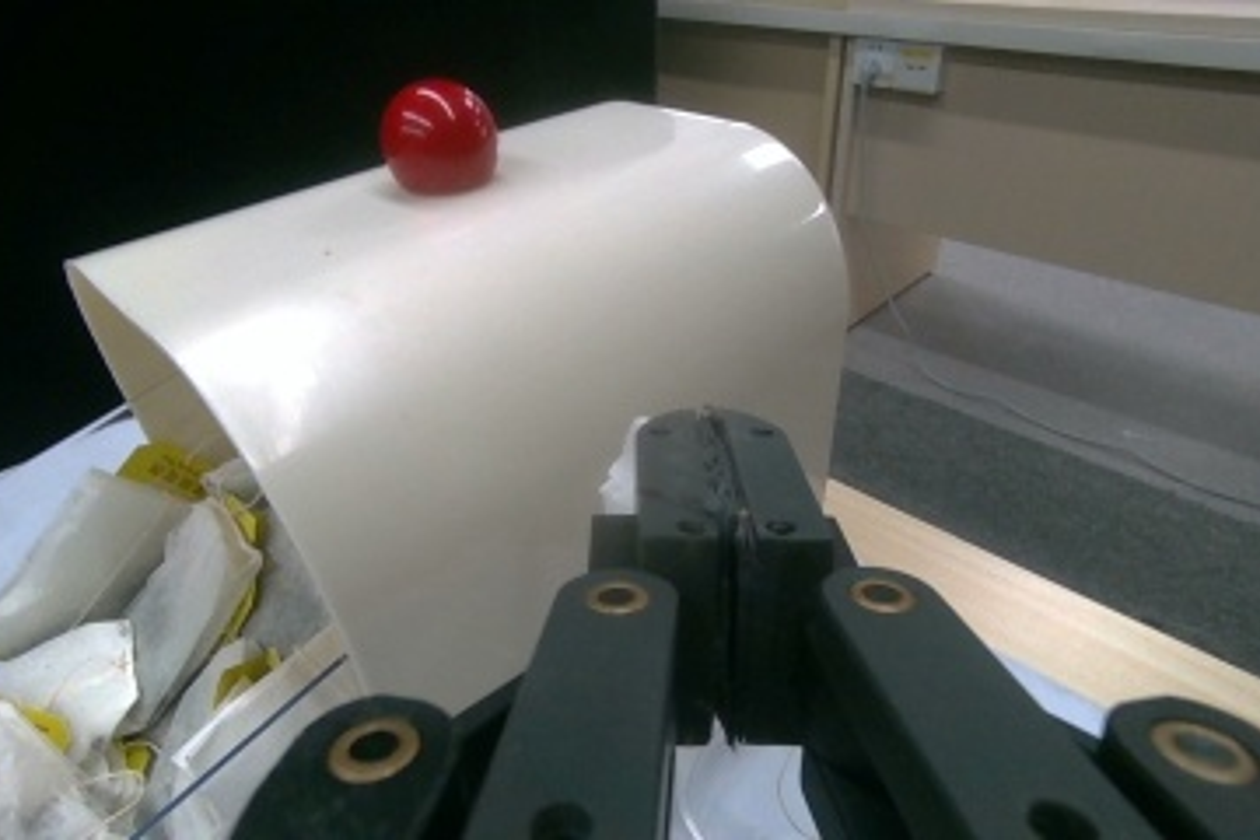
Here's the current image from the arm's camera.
Query: What's the white tea bag located at [96, 554]'s width? A rough figure will do. Answer in a sentence.
Result: I'd put it at 3 cm.
Query: Report the longest visible dimension of the white tea bag located at [96, 554]. A rough figure will do. Tell me briefly.
Result: Maybe 5 cm.
Query: How far back from the lens is the white tea bag located at [96, 554]? A rough figure will do. Answer in a sentence.
Result: I'd estimate 19 cm.
